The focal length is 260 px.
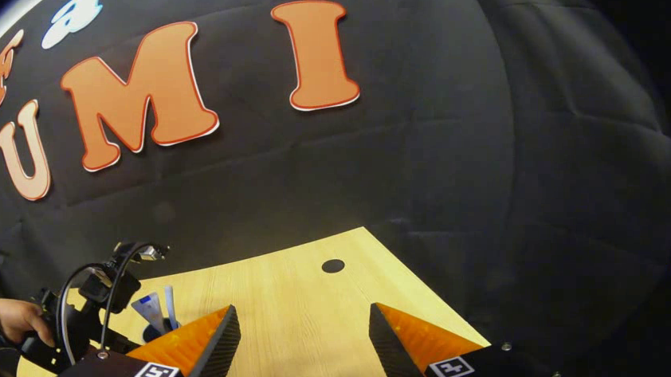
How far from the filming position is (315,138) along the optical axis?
1.799ft

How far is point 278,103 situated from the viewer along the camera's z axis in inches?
19.49

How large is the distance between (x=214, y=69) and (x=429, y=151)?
54.7 cm

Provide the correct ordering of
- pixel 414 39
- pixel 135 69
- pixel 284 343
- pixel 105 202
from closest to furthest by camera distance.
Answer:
pixel 284 343 < pixel 135 69 < pixel 105 202 < pixel 414 39

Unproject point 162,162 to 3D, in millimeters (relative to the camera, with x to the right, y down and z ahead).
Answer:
(-367, -70, 455)

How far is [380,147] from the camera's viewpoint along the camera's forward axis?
1.988 feet

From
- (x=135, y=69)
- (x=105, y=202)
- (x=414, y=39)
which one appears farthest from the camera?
(x=414, y=39)

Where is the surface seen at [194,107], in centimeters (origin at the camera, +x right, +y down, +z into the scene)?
(-27.8, -19.1, 43.8)

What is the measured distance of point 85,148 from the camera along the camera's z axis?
367 mm

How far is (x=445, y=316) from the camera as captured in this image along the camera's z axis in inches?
12.74

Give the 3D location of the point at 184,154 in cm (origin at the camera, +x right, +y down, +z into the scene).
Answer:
(-31.4, -8.7, 46.8)

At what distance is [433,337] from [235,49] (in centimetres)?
57.2

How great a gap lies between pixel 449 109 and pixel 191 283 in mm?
795

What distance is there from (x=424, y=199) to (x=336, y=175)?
26.7 cm

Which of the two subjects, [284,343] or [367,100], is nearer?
[284,343]

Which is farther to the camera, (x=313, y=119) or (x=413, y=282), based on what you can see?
(x=313, y=119)

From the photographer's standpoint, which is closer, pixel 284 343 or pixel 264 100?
pixel 284 343

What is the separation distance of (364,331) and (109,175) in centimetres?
63.5

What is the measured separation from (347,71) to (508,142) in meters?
0.411

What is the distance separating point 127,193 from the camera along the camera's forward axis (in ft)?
1.465

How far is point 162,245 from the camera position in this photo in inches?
20.54

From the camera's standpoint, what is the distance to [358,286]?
44.5 cm

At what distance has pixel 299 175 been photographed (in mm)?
571
